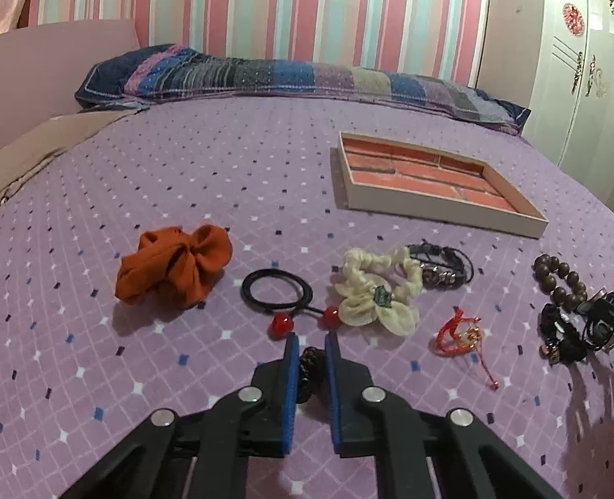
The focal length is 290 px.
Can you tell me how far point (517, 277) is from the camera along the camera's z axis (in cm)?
26.6

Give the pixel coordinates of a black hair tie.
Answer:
(277,288)

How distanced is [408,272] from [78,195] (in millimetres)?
480

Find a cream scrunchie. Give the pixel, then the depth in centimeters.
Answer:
[377,291], 21.1 centimeters

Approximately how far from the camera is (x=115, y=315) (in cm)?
18.8

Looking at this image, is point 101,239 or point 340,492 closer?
point 340,492

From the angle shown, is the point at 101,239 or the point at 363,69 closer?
the point at 101,239

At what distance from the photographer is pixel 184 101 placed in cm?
94.1

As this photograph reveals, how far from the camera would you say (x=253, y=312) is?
0.683ft

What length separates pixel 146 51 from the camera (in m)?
1.105

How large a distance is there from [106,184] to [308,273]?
1.222 ft

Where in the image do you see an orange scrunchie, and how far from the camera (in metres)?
(174, 267), 0.174 metres

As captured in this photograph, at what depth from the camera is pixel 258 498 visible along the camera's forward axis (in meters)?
0.111

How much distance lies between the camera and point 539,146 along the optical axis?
3.814 feet

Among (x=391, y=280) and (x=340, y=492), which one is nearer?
(x=340, y=492)

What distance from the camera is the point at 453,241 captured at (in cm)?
30.9

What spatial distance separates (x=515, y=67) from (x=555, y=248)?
1501 mm

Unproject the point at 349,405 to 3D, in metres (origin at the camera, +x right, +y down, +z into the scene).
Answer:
(0.012, 0.042, 0.069)

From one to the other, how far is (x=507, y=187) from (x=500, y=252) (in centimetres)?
23.9

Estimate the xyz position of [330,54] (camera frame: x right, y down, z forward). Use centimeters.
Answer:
(14.1, -119.8, 146.3)
